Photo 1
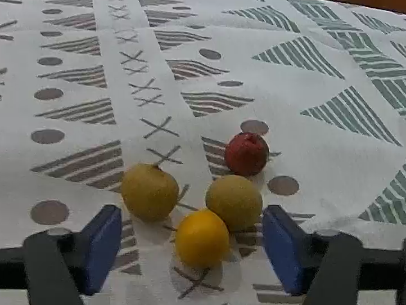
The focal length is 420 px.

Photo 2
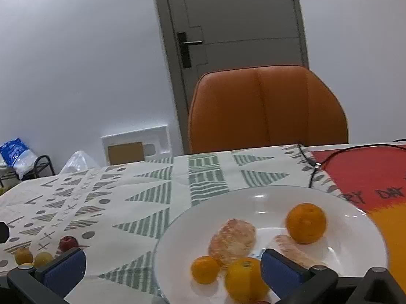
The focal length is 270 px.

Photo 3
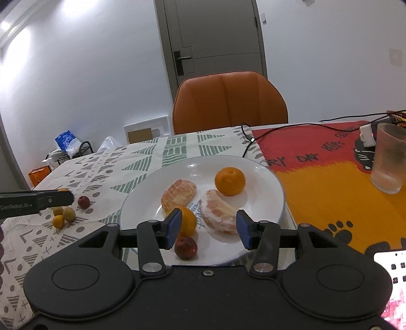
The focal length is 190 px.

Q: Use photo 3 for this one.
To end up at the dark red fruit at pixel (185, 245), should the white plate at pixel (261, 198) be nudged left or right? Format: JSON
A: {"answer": "left"}
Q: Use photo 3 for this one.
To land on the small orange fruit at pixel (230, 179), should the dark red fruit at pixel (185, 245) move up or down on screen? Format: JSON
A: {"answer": "up"}
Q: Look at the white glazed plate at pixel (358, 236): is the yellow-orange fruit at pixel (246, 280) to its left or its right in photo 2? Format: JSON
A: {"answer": "left"}
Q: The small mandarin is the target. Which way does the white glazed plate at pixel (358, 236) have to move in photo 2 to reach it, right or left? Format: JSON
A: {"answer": "left"}
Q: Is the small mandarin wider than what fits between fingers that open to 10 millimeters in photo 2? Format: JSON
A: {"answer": true}
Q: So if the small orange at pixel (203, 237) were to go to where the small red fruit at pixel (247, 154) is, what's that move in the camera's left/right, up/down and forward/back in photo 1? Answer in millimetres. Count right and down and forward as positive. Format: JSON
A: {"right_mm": 25, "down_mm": -30, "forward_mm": 53}
